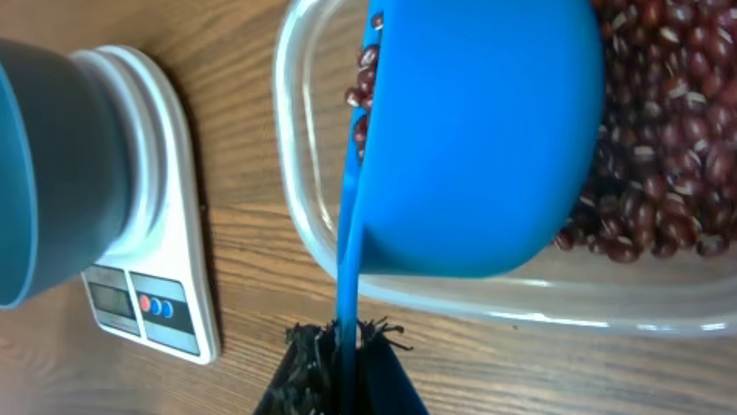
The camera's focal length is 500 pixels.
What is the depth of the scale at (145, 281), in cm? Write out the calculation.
Physical size ≈ 21.8 cm
Edge pixels: (114, 46), (156, 349)
Apparent size = √((156 − 114)² + (349 − 46)²) = 306 px
Depth = focal length × physical size / apparent size = 500 × 21.8 / 306 = 35.6 cm
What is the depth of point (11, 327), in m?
0.58
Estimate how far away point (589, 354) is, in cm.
20.1
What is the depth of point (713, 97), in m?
0.13
